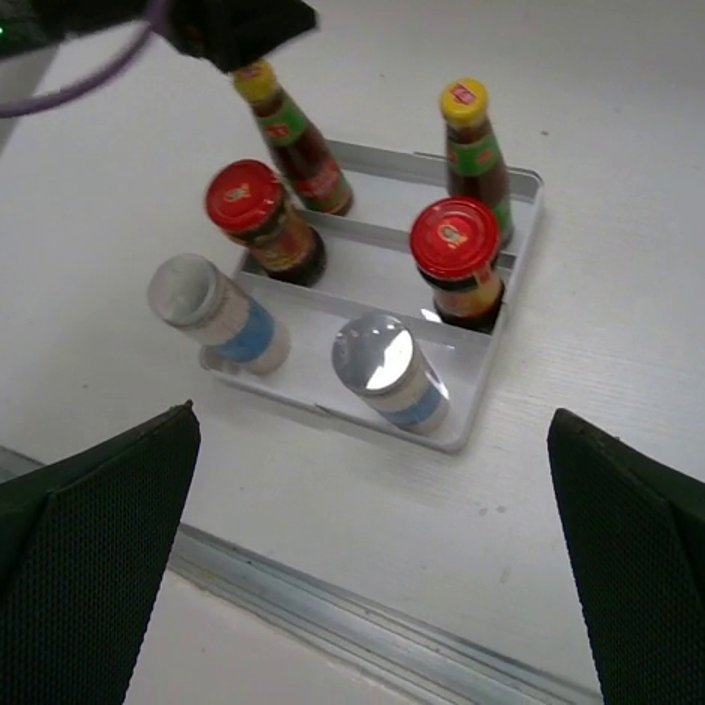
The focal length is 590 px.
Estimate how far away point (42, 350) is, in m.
0.664
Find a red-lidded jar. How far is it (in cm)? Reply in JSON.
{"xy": [248, 201], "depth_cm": 47.9}
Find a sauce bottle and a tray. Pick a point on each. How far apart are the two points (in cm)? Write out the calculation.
Sauce bottle: at (300, 153), depth ≈ 52.1 cm
Tray: at (371, 276), depth ≈ 58.3 cm
Offset in the image plane ≈ 11.8 cm
Depth offset = 58.3 - 52.1 = 6.2 cm
Total distance = √(offset in the image plane² + depth offset²) = √(11.8² + 6.2²) = 13.3 cm
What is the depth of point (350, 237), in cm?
60.3
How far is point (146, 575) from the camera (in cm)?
12.0
